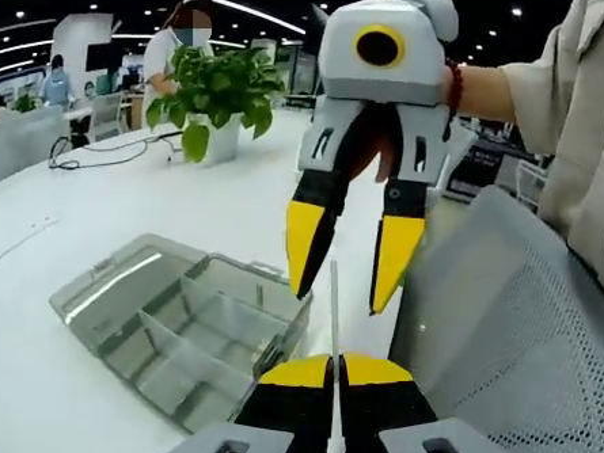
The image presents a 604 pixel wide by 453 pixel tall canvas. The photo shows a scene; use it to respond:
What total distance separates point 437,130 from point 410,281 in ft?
0.787

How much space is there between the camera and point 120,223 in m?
0.406

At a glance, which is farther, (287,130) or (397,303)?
(287,130)

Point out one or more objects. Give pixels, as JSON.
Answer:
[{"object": "thin clear divider", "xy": [334, 303]}, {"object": "open clear plastic box", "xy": [98, 297]}]

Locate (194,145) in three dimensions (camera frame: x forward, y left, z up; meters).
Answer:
(0.627, 0.257, 0.189)

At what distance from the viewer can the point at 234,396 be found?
0.194 metres

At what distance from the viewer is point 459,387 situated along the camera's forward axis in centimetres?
16.7

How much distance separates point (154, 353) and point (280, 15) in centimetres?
581.9

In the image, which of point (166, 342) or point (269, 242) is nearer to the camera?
point (166, 342)

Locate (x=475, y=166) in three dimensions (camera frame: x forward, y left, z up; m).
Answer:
(2.425, -1.712, 0.613)

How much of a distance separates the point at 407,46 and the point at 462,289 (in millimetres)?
220

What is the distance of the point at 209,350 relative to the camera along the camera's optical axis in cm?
23.1

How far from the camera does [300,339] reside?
25.6 centimetres

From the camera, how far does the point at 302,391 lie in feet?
0.259

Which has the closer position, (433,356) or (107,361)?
(107,361)

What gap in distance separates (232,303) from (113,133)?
10.347 ft

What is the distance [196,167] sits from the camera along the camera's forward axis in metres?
0.669

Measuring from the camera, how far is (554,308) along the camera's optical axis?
12.9cm
